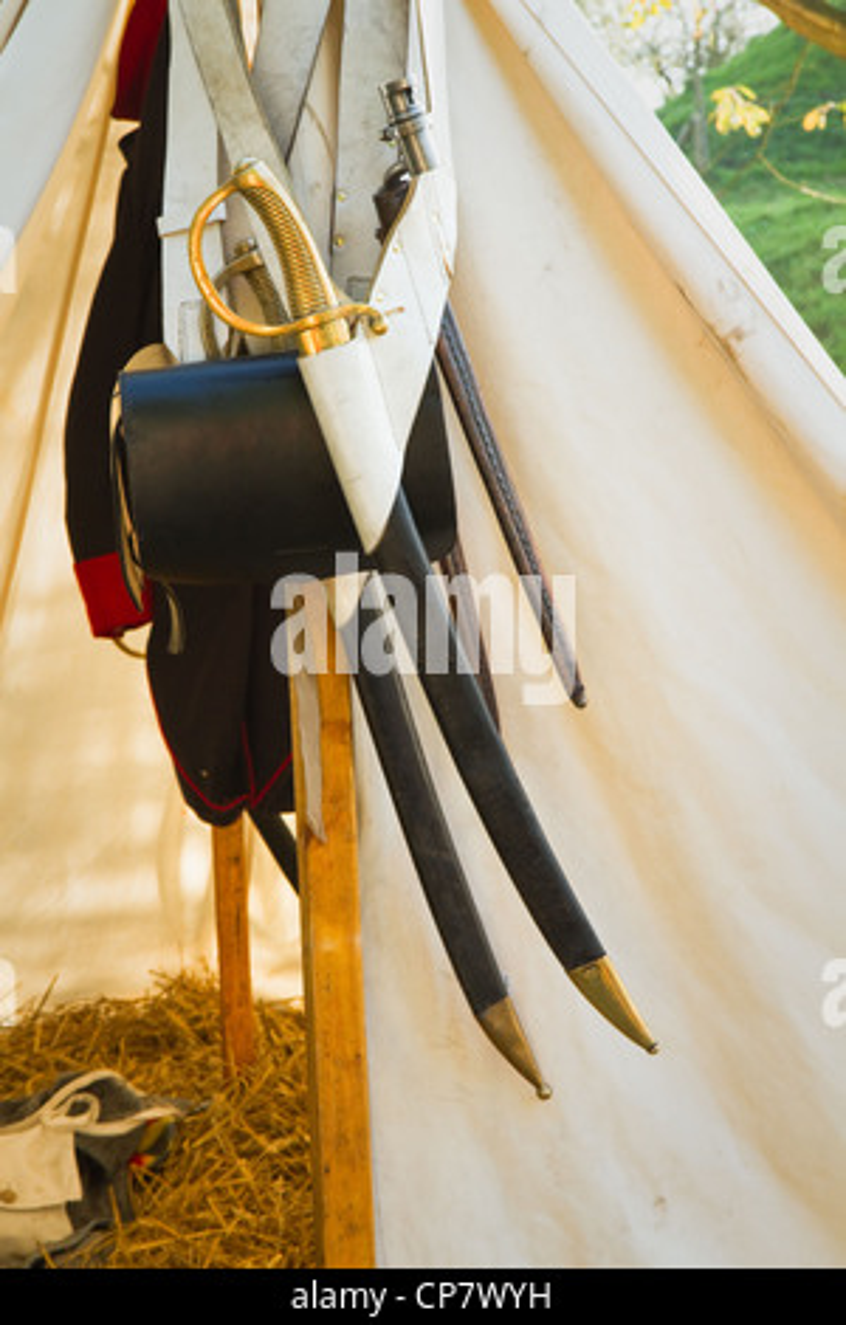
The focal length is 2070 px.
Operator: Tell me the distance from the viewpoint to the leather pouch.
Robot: About 1.6 meters from the camera.
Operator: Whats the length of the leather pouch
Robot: I'd say 0.3 meters.
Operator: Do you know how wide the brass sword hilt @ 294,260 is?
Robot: About 0.1 meters, judging by the image.
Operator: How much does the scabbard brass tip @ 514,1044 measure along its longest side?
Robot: It's 0.1 meters long.
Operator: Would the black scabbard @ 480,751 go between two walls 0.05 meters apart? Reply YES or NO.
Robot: YES
